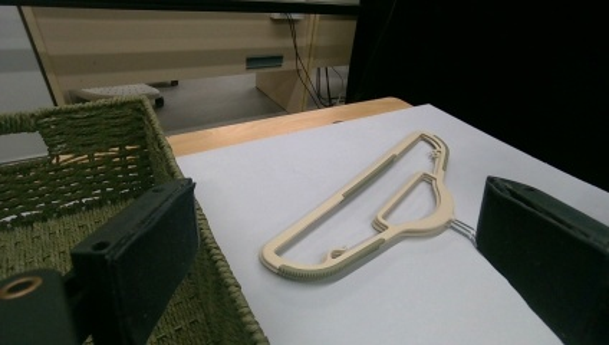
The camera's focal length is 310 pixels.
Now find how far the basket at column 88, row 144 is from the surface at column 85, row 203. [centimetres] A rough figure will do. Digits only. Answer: 7
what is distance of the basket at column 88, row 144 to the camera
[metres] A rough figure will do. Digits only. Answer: 0.31
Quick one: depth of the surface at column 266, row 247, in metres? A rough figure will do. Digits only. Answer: 0.32
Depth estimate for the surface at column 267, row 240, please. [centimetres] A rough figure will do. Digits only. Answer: 34
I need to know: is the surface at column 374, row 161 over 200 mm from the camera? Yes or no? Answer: yes
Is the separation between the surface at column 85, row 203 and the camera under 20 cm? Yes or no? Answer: no
